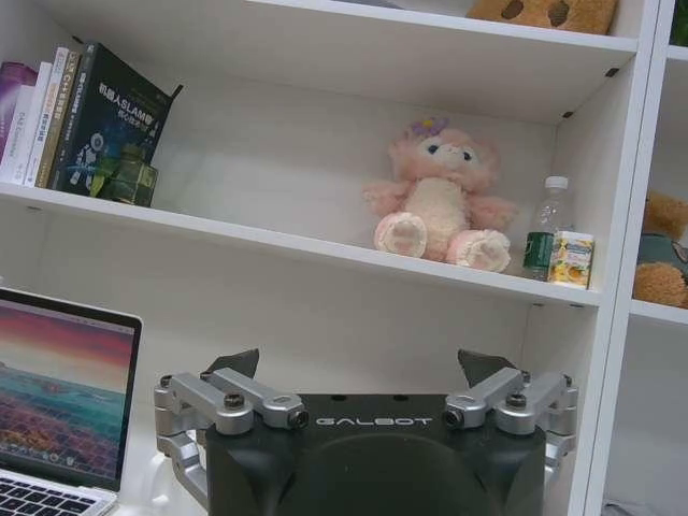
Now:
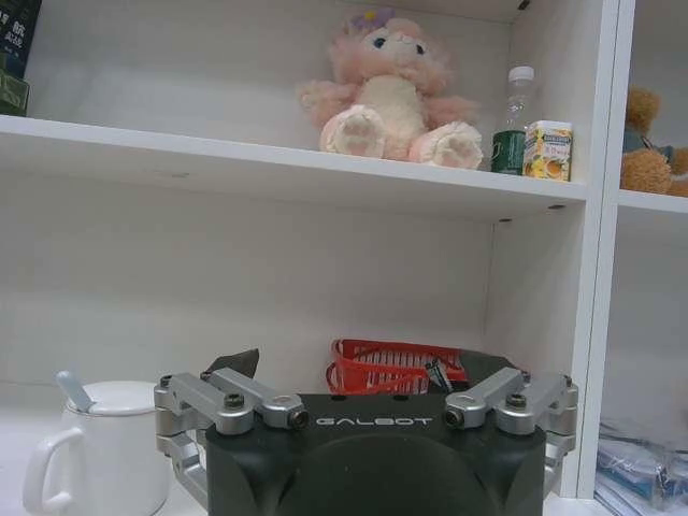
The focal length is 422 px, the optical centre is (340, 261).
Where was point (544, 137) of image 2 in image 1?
[567, 245]
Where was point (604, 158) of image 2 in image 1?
[618, 271]
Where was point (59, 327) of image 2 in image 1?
[154, 356]
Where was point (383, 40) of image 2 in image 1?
[435, 147]
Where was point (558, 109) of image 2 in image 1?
[587, 215]
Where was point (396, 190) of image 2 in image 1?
[434, 279]
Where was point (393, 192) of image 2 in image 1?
[433, 280]
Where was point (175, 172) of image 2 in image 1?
[258, 248]
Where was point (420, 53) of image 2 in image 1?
[467, 159]
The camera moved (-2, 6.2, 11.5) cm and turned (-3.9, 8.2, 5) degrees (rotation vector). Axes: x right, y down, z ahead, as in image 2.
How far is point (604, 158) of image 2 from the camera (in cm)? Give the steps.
Match in image 1: (618, 271)
Lens distortion: small
With the camera's turn undone = (618, 271) rotated by (3.9, -8.2, -5) degrees = (538, 223)
Parallax in x = 538 - 604 = -66 px
Pixels from centre = 538 - 340 = 198 px
Depth = (focal length × move right - pixels from centre × move ahead) / parallax = (422 × (-2) - 198 × 11.5) / (-66) = (-844 - 2277) / (-66) = -3121 / (-66) = 47.3 cm
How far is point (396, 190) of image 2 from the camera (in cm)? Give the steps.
Match in image 1: (434, 279)
Lens distortion: small
With the camera's turn undone = (434, 279) rotated by (3.9, -8.2, -5) degrees = (372, 245)
Parallax in y = 245 - 190 = 55 px
Pixels from centre = 245 - 261 = -16 px
Depth = (focal length × move down - pixels from centre × move ahead) / parallax = (422 × 6.2 - (-16) × 11.5) / 55 = (2616.4 - (-184)) / 55 = 2800.4 / 55 = 50.9 cm
